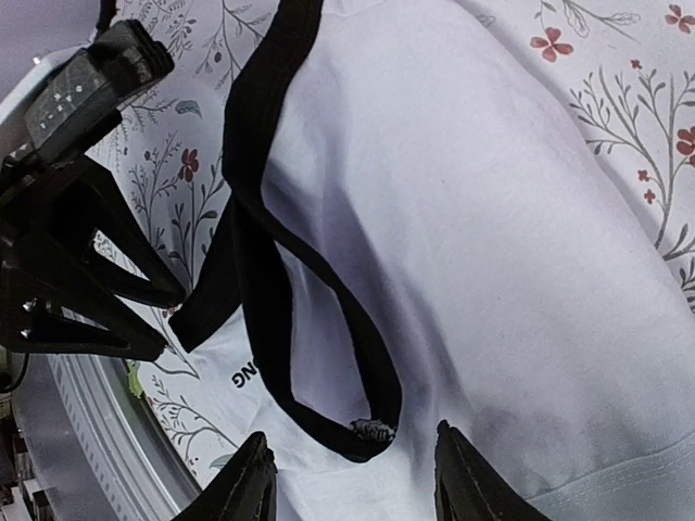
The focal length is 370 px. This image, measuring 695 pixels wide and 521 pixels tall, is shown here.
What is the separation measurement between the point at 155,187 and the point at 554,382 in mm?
220

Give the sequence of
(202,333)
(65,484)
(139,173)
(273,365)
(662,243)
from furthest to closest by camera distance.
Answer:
(65,484)
(139,173)
(202,333)
(273,365)
(662,243)

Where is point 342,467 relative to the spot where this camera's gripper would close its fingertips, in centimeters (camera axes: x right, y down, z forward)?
(-0.4, 2.6, 3.1)

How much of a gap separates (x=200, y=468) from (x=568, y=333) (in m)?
0.193

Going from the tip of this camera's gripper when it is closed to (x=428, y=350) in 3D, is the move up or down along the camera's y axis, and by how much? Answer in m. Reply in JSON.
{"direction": "up", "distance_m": 0.024}

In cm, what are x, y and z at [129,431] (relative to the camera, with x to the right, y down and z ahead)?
(-15.7, 12.4, 21.4)

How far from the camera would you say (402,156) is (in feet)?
0.378

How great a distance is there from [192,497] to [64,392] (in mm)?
202

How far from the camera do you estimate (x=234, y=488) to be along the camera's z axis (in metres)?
0.062

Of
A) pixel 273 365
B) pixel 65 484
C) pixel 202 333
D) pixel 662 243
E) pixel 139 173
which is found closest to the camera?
pixel 662 243

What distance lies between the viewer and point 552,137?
92 mm

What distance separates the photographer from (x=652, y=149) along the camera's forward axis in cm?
8.4

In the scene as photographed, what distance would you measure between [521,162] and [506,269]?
0.031m

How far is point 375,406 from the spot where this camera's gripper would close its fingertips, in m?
0.024

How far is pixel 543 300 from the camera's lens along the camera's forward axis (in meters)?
0.093

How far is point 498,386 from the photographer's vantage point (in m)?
0.099

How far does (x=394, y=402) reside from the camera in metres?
0.113

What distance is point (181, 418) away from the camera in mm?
181

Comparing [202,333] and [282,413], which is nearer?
[282,413]

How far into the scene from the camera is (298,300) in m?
0.132

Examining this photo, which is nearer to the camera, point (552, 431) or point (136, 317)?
point (552, 431)

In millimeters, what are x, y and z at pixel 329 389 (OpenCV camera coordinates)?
(-7, 45, 122)

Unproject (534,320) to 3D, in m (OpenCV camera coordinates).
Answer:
(0.052, 0.018, 0.094)

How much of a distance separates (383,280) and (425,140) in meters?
0.047

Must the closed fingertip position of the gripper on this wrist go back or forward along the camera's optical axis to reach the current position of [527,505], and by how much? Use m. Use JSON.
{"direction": "back", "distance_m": 0.041}

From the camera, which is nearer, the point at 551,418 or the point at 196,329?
the point at 551,418

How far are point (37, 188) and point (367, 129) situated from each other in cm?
13.5
